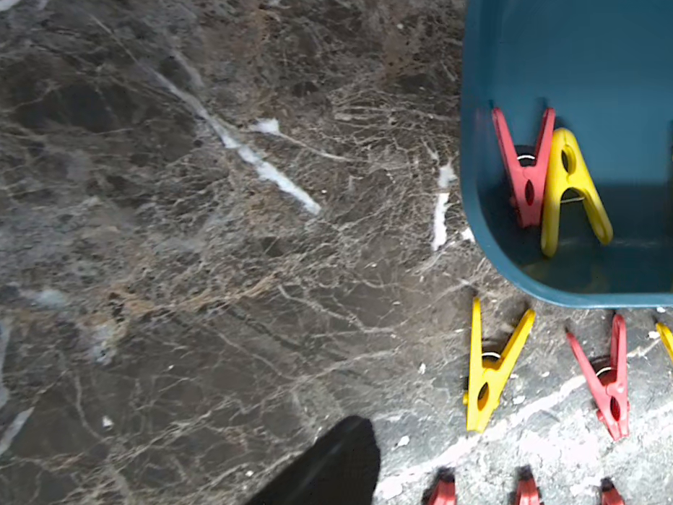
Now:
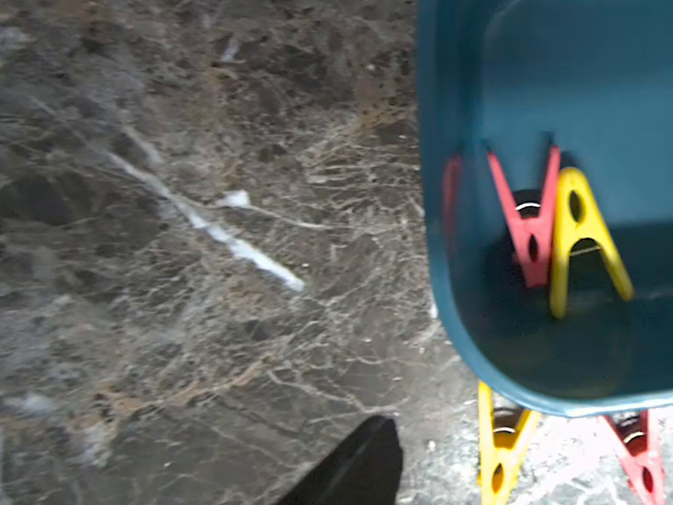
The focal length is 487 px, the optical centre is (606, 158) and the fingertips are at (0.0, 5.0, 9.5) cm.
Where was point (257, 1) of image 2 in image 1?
out of view
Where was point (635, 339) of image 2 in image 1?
[614, 270]
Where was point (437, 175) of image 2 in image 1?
[470, 113]
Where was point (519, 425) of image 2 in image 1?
[505, 351]
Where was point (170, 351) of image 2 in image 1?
[188, 259]
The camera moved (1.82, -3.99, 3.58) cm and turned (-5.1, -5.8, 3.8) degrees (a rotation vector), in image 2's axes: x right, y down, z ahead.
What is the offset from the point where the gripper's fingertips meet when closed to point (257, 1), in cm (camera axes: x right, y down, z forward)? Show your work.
In image 1: out of view, so can't triangulate
Estimated depth ≈ 19.6 cm
Right of the camera ≈ -14.0 cm
Down from the camera ≈ -5.9 cm
Offset = (right, down, depth) - fingertips = (-14.0, -5.9, 19.6) - (0.0, 5.0, 9.5) = (-14.0, -10.9, 10.1) cm
If I closed now, would that point be between the fingertips? no
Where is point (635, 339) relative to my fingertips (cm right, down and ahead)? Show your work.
In image 1: (614, 270)
Lens distortion: small
Corrected for the turn = (614, 270) rotated by (5.1, 5.8, -3.8) degrees = (669, 223)
Disparity in y = 223 - 339 = -116 px
Pixels from centre = 223 - 158 = 65 px
Depth = (focal length * move down - pixels from centre * move ahead) / disparity = (487 * (-3.99) - 65 * 3.58) / (-116) = (-1943.13 - 232.7) / (-116) = -2175.83 / (-116) = 18.8 cm
Right of the camera ≈ 1.1 cm
Down from the camera ≈ 6.5 cm
Offset = (right, down, depth) - fingertips = (1.1, 6.5, 18.8) - (0.0, 5.0, 9.5) = (1.1, 1.5, 9.3) cm
If I closed now, would that point be between the fingertips? no
